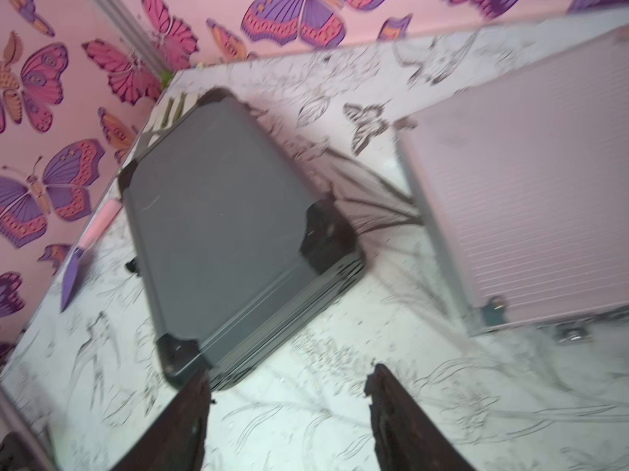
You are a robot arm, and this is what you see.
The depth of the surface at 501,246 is 22.1 cm.
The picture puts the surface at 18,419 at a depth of 37.9 cm.
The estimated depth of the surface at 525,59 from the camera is 34.8 cm.
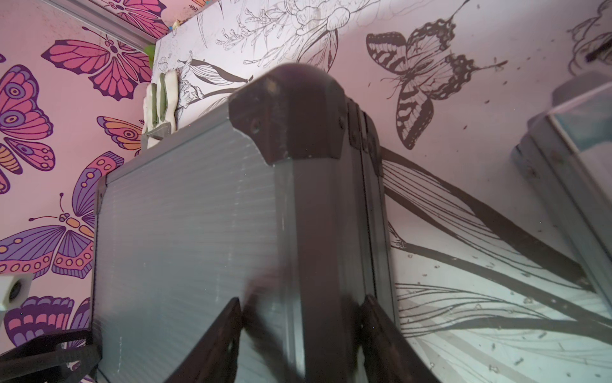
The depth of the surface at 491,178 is 12.7 cm.
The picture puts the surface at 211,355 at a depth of 6.2 cm.
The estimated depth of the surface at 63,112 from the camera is 43.0 cm.
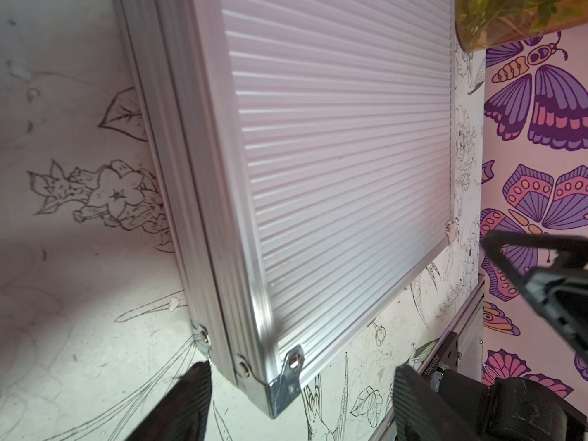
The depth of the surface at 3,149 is 9.5 cm.
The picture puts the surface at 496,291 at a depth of 56.5 cm.
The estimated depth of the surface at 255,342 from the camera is 9.5 cm.
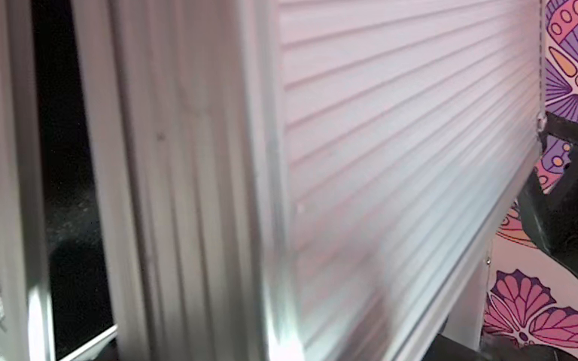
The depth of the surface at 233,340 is 7.2 cm.
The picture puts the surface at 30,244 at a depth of 11.4 cm.
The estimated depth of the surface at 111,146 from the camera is 7.0 cm.
